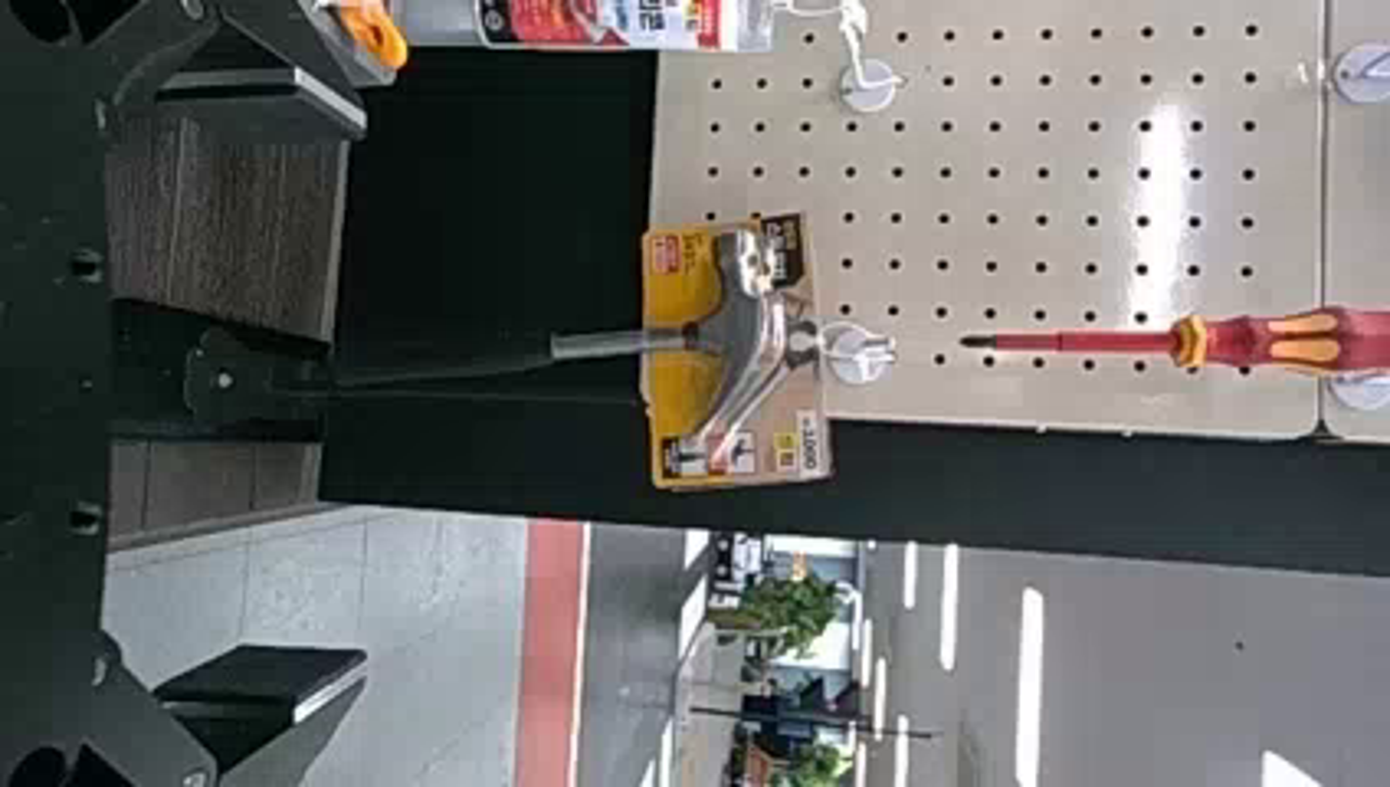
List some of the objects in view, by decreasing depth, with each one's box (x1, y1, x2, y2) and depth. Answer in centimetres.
1. green potted plant: [711, 571, 839, 659]; 631.4 cm
2. white pegboard hook: [774, 0, 908, 115]; 44.3 cm
3. white pegboard: [652, 0, 1321, 436]; 43.2 cm
4. white pegboard hook: [816, 321, 898, 387]; 41.1 cm
5. red yellow screwdriver: [961, 308, 1390, 374]; 32.3 cm

